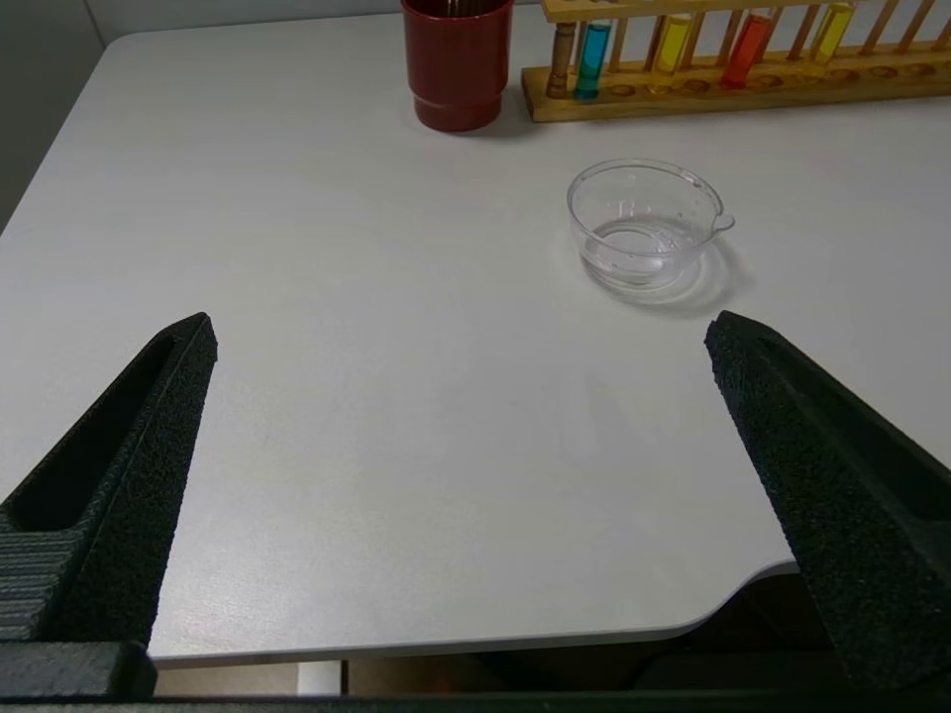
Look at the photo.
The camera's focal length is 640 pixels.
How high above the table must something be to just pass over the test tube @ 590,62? 6.1 cm
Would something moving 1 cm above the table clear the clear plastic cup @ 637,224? nope
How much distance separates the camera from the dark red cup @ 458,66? 45.3 cm
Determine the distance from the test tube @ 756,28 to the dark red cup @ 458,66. 22.0 cm
